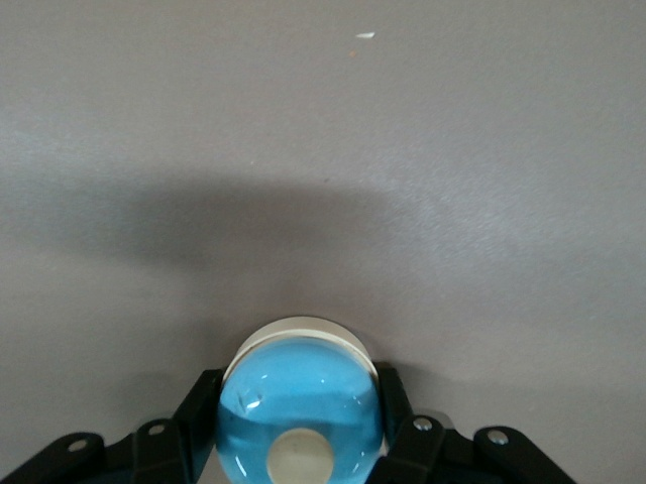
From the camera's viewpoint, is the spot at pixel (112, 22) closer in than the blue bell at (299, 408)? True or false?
False.

